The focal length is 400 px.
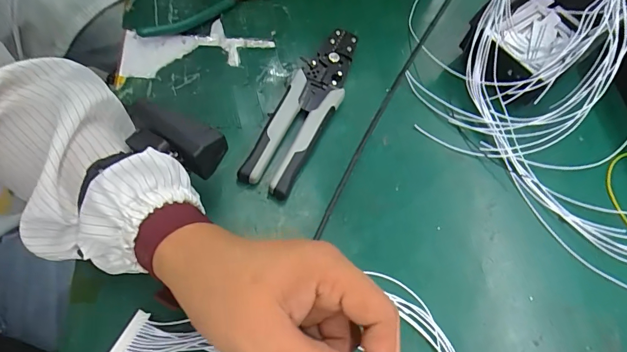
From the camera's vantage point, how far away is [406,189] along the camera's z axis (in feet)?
1.22

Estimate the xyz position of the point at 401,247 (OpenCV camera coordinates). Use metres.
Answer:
(0.076, 0.062, 0.347)

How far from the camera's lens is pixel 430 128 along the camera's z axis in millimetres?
402

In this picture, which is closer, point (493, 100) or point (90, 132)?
point (90, 132)

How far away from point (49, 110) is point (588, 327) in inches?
17.71

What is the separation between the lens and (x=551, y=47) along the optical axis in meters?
0.44

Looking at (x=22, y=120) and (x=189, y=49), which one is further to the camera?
(x=189, y=49)

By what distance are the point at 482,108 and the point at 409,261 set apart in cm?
17.9

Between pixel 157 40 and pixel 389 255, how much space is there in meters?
0.29

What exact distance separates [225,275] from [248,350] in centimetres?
4.1

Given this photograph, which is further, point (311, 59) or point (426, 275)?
point (311, 59)

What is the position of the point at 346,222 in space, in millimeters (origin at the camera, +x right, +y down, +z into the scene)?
(28, 41, 350)

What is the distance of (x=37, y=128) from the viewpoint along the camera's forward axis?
10.74 inches

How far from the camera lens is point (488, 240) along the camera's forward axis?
36.1cm

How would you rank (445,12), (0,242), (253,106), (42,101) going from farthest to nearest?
(445,12)
(0,242)
(253,106)
(42,101)

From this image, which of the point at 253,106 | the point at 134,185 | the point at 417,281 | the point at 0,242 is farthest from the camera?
the point at 0,242

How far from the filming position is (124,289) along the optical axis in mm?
288

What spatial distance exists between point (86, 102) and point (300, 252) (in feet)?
0.61

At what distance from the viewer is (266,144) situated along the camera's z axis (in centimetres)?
35.4

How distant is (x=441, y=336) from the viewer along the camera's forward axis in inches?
12.43

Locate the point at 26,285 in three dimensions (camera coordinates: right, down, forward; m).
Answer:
(-0.319, 0.122, 0.448)

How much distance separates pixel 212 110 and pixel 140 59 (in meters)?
0.09

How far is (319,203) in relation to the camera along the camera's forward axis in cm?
35.0
